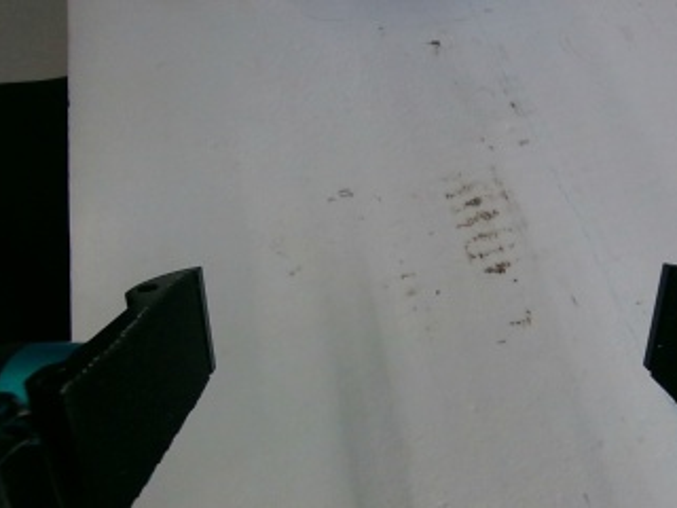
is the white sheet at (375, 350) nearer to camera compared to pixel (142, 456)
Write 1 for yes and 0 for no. 0
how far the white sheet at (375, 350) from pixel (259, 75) The segment joining the white sheet at (375, 350) and pixel (259, 75) has a length of 20.8 cm.
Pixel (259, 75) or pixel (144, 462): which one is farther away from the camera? Comparing pixel (144, 462) and pixel (259, 75), the more distant object is pixel (259, 75).
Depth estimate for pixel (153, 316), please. Seen from the camera, pixel (153, 316) lies at a depth of 8.1 cm.
